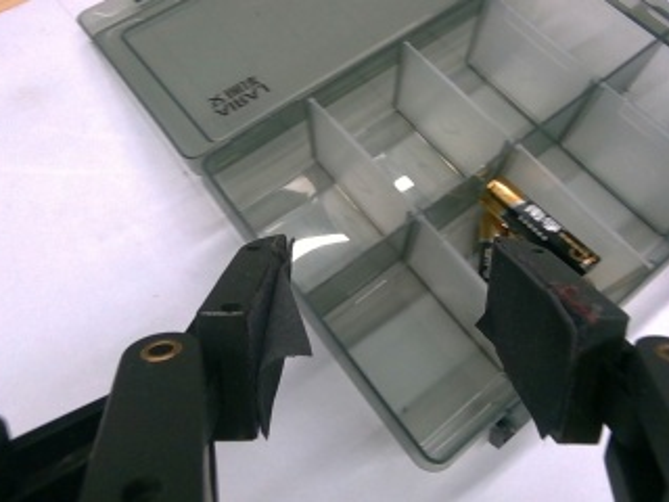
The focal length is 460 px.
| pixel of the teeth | Not found. |
